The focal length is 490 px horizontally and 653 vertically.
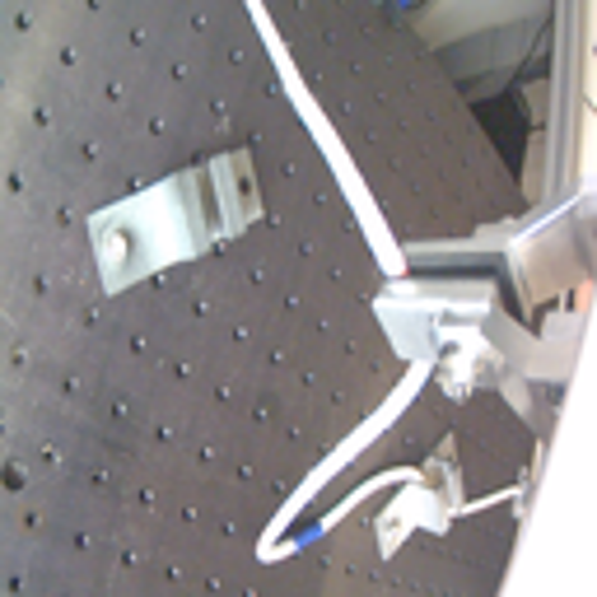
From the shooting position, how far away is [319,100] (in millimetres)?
286

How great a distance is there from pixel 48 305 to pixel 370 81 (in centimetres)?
22.5

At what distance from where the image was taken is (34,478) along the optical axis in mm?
190

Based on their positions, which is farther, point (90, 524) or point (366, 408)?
point (366, 408)

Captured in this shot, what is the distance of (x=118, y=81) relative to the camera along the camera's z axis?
0.212 m

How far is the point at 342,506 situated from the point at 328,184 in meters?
0.148

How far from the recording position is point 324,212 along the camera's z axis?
11.33 inches

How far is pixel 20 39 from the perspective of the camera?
0.183m

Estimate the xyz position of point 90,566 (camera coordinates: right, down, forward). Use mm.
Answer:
(-96, 95, 205)

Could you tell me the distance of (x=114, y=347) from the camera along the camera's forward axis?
8.42 inches

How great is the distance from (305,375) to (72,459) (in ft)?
0.450

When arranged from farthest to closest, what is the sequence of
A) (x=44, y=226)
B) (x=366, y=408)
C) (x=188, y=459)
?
(x=366, y=408), (x=188, y=459), (x=44, y=226)

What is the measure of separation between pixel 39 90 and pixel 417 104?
255 millimetres

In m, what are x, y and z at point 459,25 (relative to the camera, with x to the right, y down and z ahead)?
(0.284, -0.351, 0.763)

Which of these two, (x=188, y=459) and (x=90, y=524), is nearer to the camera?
(x=90, y=524)

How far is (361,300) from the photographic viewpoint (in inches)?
12.22

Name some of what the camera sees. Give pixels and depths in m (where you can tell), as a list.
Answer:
- blue band (310, 534)
- cable (333, 146)
- clip (426, 520): 0.328 m

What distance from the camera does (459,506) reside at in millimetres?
339
